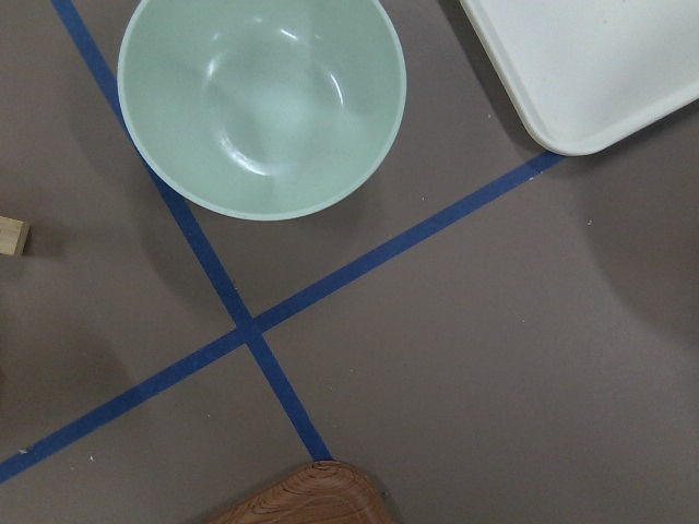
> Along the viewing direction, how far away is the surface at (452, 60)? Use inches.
11.9
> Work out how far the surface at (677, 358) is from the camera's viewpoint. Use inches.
12.2
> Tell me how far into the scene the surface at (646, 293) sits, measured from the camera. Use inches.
12.2
